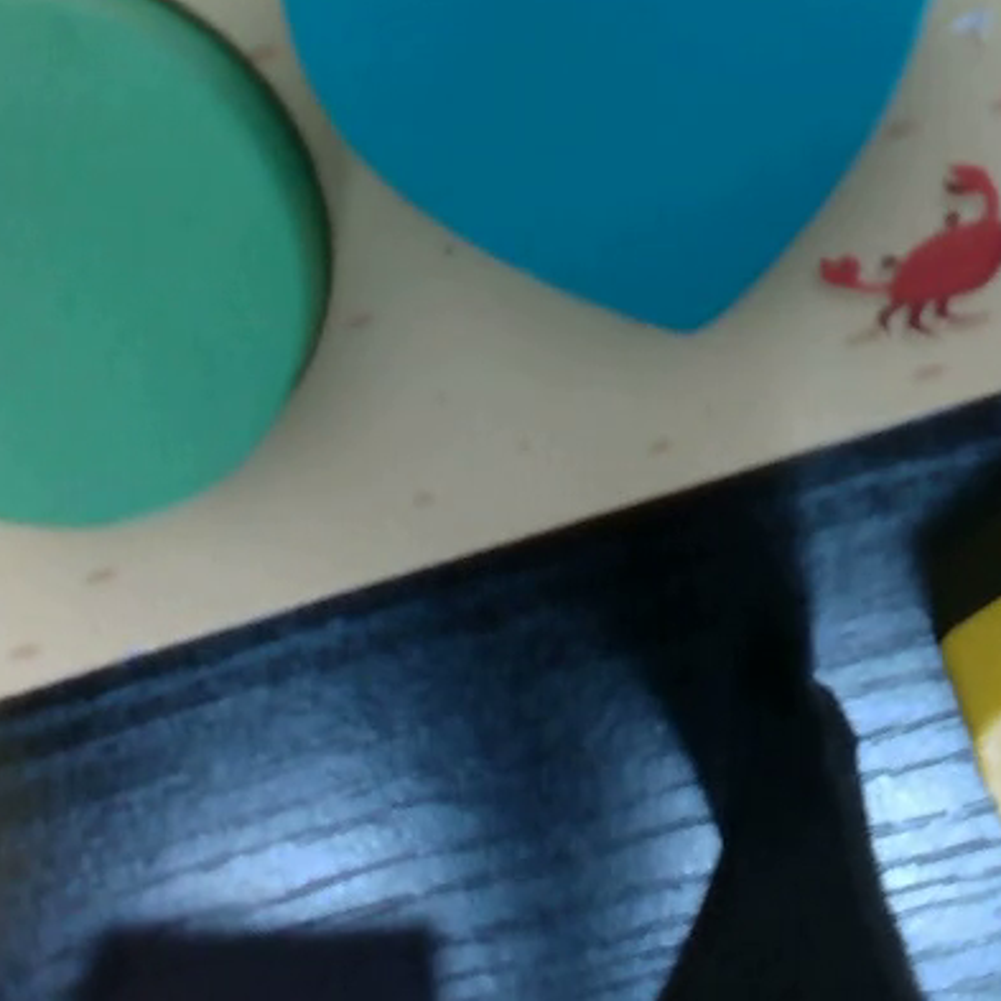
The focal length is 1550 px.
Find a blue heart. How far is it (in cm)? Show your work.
Position in the image: (612, 26)
Endpoints: (301, 53), (908, 53)
Size in the image = 908 - 301 = 607 px
Actual size ≈ 3.4 cm
Depth = focal length × actual size / size in the image = 1550 × 3.4 / 607 = 8.7 cm
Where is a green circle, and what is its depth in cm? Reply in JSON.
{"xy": [47, 217], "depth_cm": 9.1}
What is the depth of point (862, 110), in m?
0.09
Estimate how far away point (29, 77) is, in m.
0.09
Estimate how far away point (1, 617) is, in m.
0.11
